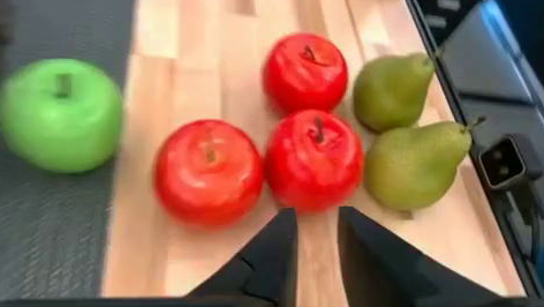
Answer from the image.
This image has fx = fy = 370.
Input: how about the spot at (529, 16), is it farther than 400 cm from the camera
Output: No
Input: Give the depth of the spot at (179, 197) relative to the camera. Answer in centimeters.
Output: The camera is 24.6 cm from the spot at (179, 197).
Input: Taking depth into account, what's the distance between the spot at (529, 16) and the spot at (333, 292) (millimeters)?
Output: Close to 2320 mm.
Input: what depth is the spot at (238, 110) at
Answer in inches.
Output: About 14.3 in from the camera.
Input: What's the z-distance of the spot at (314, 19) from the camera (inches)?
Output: Looks like 18.5 in.
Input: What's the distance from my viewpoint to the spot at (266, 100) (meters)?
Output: 0.379 m or so.
